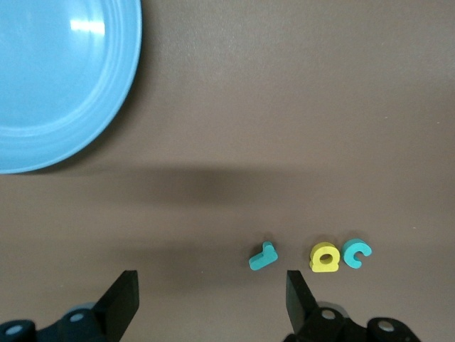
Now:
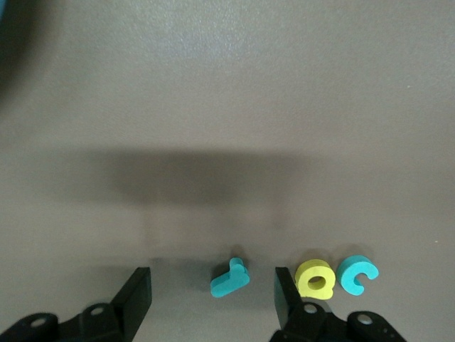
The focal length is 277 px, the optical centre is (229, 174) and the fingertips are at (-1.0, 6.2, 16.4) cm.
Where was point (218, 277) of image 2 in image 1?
[255, 256]
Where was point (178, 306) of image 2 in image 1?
[224, 278]
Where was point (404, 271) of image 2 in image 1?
[391, 250]
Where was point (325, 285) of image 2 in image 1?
[333, 260]
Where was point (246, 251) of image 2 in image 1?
[274, 237]
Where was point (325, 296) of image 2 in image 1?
[333, 269]
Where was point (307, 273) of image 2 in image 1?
[319, 252]
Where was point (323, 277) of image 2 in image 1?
[331, 254]
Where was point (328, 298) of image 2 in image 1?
[335, 271]
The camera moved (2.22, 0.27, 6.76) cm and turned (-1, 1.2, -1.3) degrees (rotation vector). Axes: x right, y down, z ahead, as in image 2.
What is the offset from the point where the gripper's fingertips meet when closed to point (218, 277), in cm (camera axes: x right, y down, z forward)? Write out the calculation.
In image 1: (255, 256)
Lens distortion: small
Corrected for the turn = (255, 256) rotated by (1, -1.2, 1.3) degrees = (247, 251)
Disparity in x = 247 - 218 = 29 px
Pixels from centre = 247 - 229 = 18 px
Depth = (focal length × move right - pixels from centre × move ahead) / disparity = (277 × 2.22 - 18 × 6.76) / 29 = (614.94 - 121.68) / 29 = 493.26 / 29 = 17.0 cm
Right of the camera = (x - centre x) × depth / focal length = (218 - 229) × 17.0 / 277 = -0.7 cm
Down from the camera = (y - centre y) × depth / focal length = (277 - 174) × 17.0 / 277 = 6.3 cm
From the fingertips = (right, down, depth) - fingertips = (-0.7, 6.3, 17.0) - (-1.0, 6.2, 16.4) = (0.3, 0.1, 0.6) cm
Would closing now pinch that exact spot? maybe
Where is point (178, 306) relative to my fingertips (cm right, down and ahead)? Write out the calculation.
In image 1: (224, 278)
Lens distortion: small
Corrected for the turn = (224, 278) rotated by (1, -1.2, 1.3) degrees = (216, 272)
Disparity in x = 216 - 178 = 38 px
Pixels from centre = 216 - 229 = -13 px
Depth = (focal length × move right - pixels from centre × move ahead) / disparity = (277 × 2.22 - (-13) × 6.76) / 38 = (614.94 - (-87.88)) / 38 = 702.82 / 38 = 18.5 cm
Right of the camera = (x - centre x) × depth / focal length = (178 - 229) × 18.5 / 277 = -3.4 cm
Down from the camera = (y - centre y) × depth / focal length = (306 - 174) × 18.5 / 277 = 8.8 cm
From the fingertips = (right, down, depth) - fingertips = (-3.4, 8.8, 18.5) - (-1.0, 6.2, 16.4) = (-2.4, 2.6, 2.1) cm
Would closing now pinch that exact spot? no
